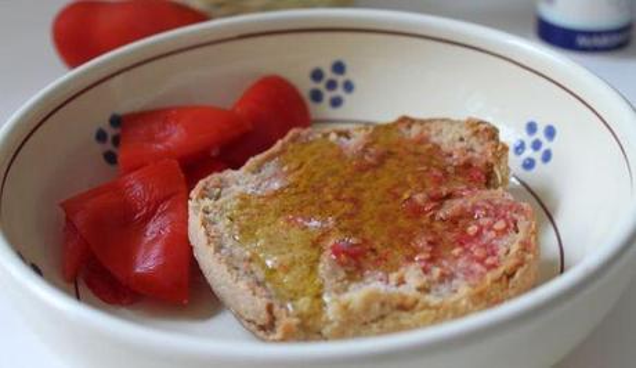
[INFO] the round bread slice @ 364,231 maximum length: 103 mm
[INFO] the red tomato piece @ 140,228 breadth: 44 mm
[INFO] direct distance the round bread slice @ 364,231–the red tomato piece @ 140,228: 78 mm
